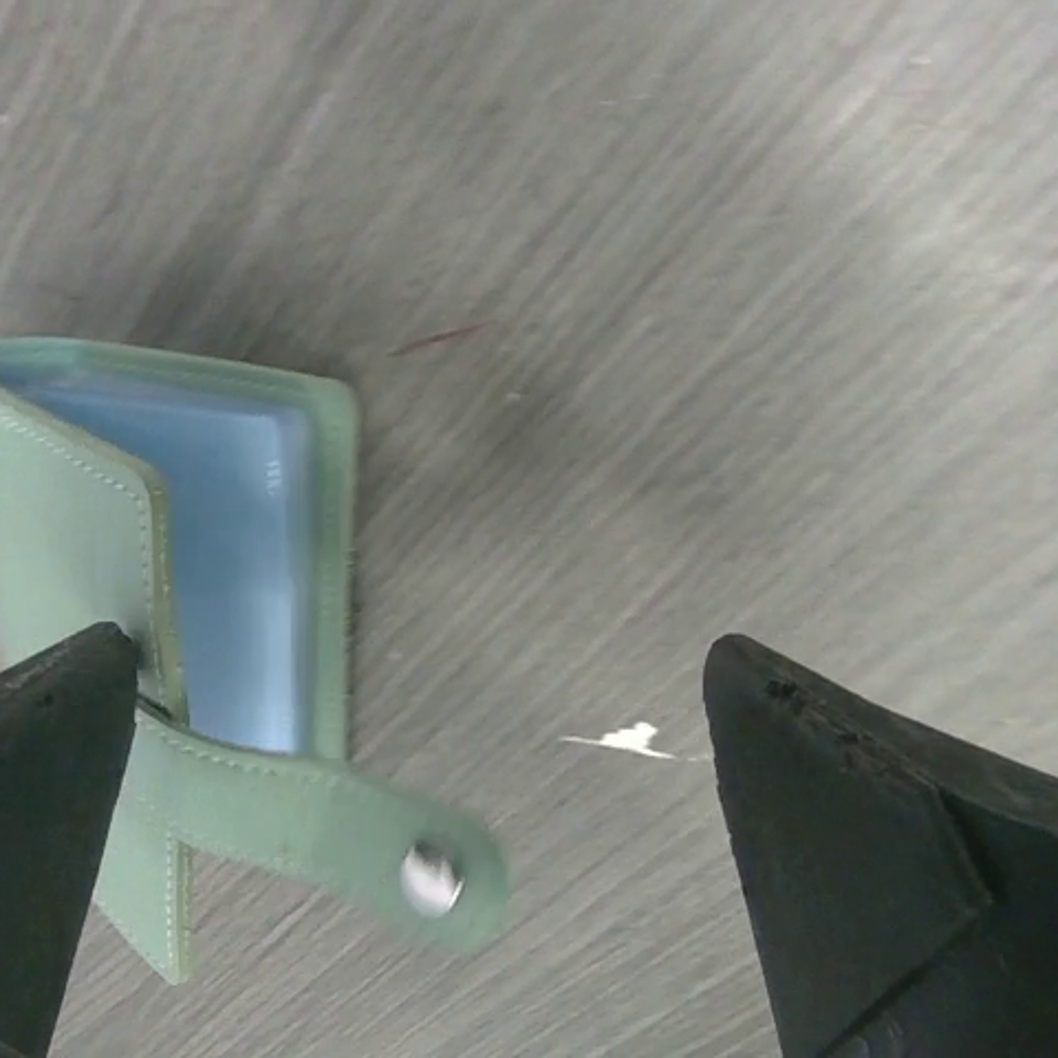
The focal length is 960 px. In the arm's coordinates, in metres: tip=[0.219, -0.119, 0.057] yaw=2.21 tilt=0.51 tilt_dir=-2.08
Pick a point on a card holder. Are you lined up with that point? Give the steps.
Card holder: pixel (117, 408)
Going straight down, the gripper lands at: (469, 539)
Offset right in the image ≈ -0.059 m
Offset up in the image ≈ 0.030 m
Image right, in the arm's axes = (cos(yaw), sin(yaw)) = (cos(2.21), sin(2.21)) = (-0.597, 0.803)
Image up, in the arm's axes = (-sin(yaw), cos(yaw)) = (-0.803, -0.597)
Move = offset right × image right + offset up × image up = -0.059 × (-0.597, 0.803) + 0.030 × (-0.803, -0.597) = (0.011, -0.065) m
Target = tip + move = (0.219, -0.119) + (0.011, -0.065) = (0.230, -0.184) m
Distance to move = √(0.011² + (-0.065)²) = 0.066 m
Lined up (within 0.02 m)? 0.066 ≥ 0.02, so no
